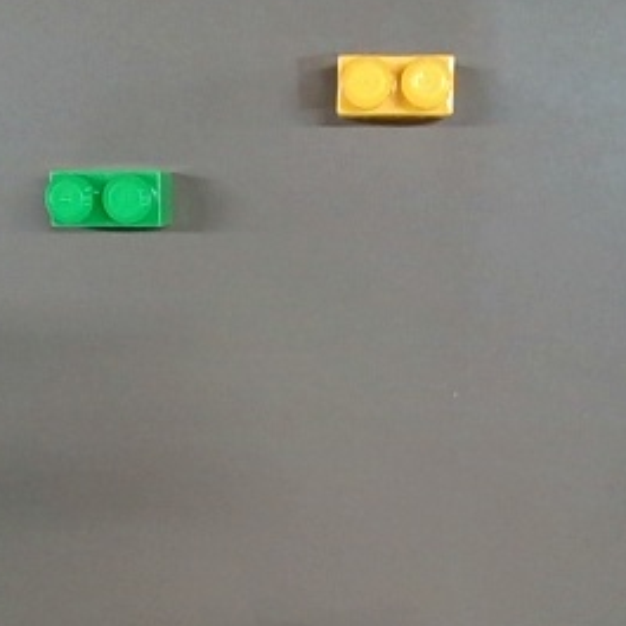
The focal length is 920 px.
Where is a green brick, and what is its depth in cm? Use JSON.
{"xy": [88, 197], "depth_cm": 49.1}
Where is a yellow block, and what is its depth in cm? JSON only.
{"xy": [381, 86], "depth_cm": 48.5}
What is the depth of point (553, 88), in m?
0.521
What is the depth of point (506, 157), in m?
0.529
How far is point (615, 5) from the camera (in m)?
0.512
